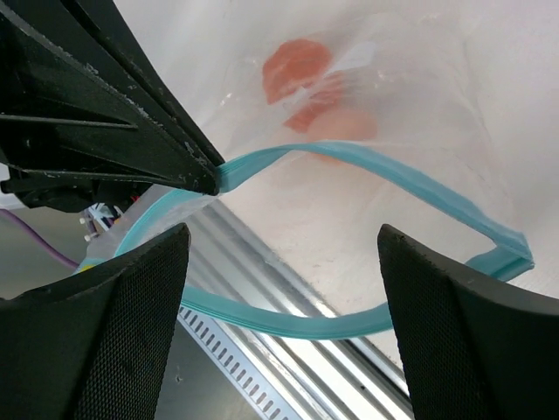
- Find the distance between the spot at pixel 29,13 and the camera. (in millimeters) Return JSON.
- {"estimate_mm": 107}
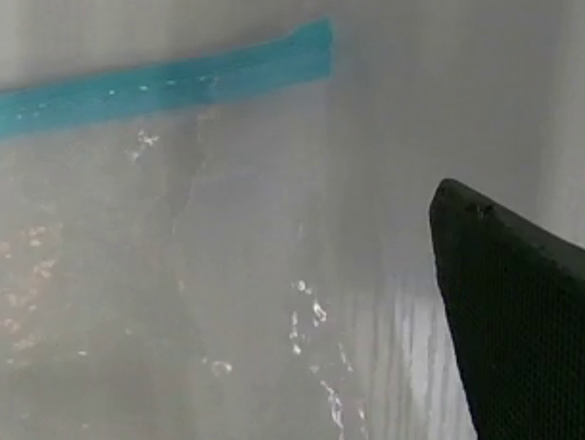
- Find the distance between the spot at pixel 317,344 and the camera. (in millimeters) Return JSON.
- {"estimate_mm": 221}
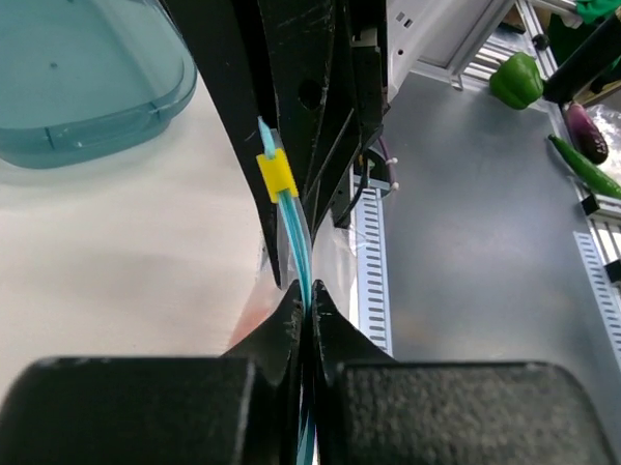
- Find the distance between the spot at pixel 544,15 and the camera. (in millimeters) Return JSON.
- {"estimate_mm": 1105}
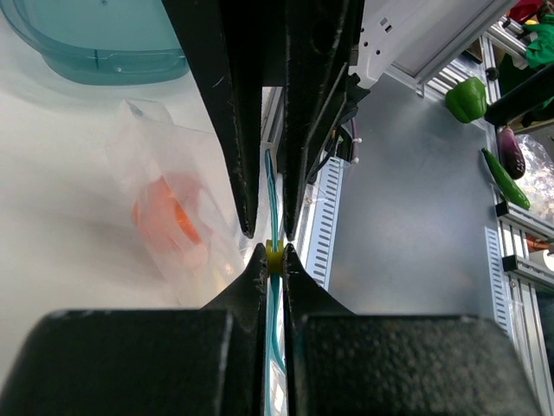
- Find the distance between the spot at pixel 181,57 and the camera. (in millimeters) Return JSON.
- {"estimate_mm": 425}
